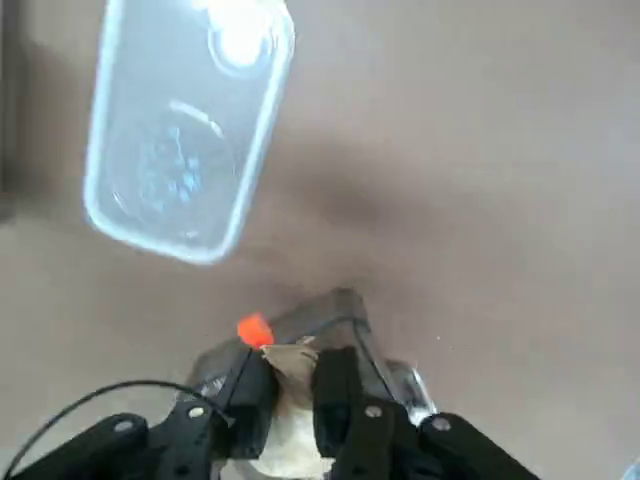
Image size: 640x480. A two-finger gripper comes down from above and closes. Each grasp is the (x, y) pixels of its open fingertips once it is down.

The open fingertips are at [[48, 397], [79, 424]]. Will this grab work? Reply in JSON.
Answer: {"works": true}

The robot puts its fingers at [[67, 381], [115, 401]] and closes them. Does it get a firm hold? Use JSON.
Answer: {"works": false, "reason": "off_balance"}

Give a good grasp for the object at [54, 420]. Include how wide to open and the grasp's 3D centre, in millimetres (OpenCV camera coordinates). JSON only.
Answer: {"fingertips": [[47, 405], [71, 422]], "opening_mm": 26, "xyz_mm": [-239, 154, 348]}

